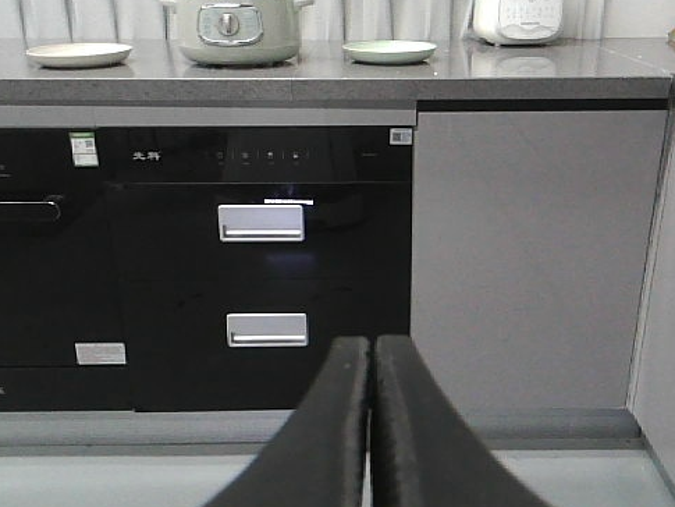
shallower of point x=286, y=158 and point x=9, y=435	Point x=286, y=158
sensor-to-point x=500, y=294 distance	1.40 meters
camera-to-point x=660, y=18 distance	1.75 meters
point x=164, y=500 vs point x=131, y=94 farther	Point x=164, y=500
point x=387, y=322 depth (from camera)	1.44 meters
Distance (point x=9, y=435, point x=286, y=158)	0.90 meters
